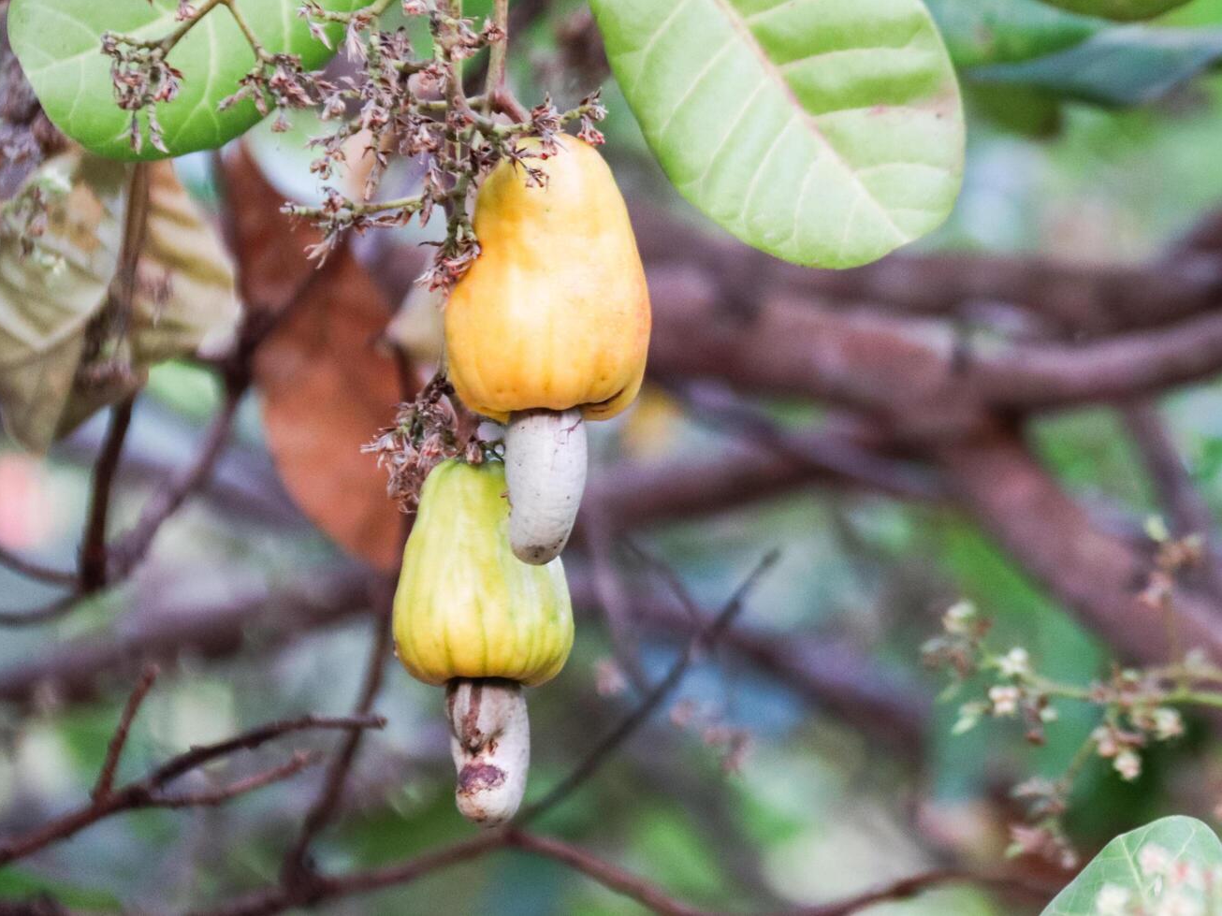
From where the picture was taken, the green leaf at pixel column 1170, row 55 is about 57.8 cm away.
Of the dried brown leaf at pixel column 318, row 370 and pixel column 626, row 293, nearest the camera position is pixel column 626, row 293.
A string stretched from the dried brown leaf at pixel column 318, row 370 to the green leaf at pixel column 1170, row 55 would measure 24.8 cm.
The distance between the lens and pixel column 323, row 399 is 55.2 cm.
